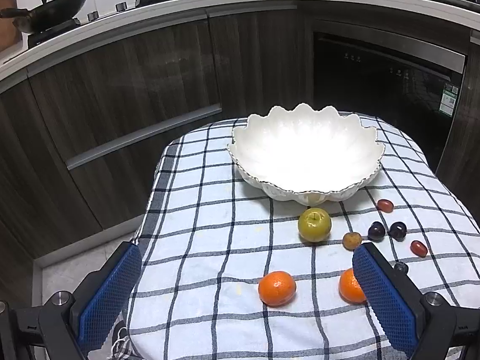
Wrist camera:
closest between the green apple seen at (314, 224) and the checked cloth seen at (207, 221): green apple
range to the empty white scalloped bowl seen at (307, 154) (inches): 21
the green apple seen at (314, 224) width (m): 0.05
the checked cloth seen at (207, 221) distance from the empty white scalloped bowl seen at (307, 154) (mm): 248
